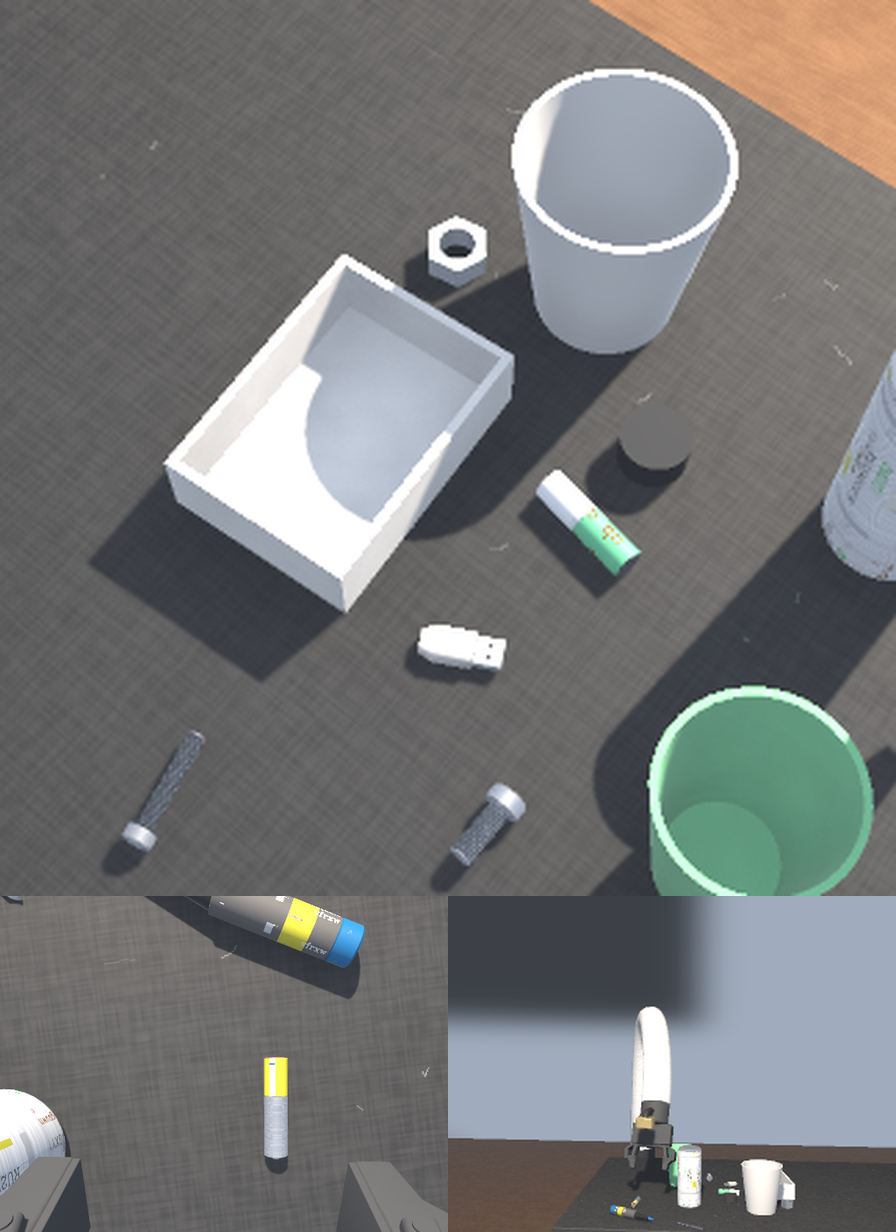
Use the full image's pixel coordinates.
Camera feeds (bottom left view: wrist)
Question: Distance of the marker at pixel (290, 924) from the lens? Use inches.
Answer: 6 inches

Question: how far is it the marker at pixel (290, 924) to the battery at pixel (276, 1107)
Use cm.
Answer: 8 centimeters

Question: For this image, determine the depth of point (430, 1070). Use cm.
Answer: 18 centimeters

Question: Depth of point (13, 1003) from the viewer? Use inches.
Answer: 7 inches

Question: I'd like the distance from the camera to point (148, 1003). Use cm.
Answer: 18 centimeters

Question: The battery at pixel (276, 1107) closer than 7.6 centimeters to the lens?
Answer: No

